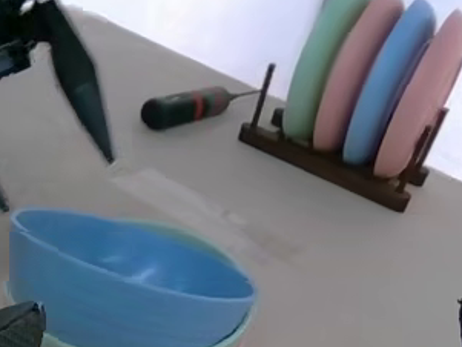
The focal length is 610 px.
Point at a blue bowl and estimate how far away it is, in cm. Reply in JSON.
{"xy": [125, 290], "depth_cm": 26.5}
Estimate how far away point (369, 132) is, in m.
0.629
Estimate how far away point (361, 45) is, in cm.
60.3
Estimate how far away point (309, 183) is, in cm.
67.4
